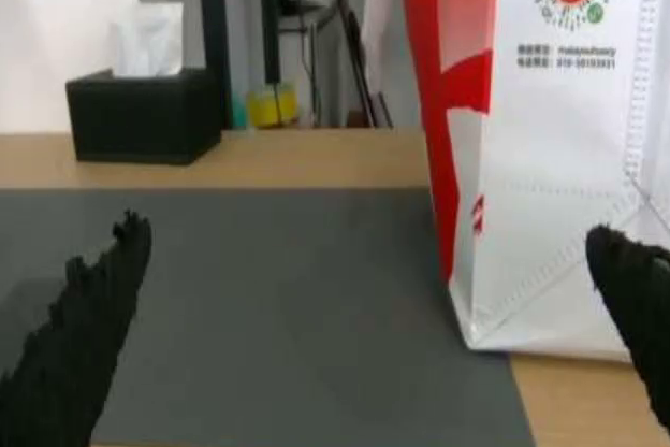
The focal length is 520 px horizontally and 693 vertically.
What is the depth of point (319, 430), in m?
0.346
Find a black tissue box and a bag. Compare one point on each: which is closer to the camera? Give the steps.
Black tissue box: pixel (163, 120), depth ≈ 76.9 cm
Bag: pixel (622, 20), depth ≈ 31.9 cm
Compare the depths: 31.9 < 76.9
Closer to the camera: bag
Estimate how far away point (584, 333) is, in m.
0.367
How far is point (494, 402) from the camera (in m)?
0.358
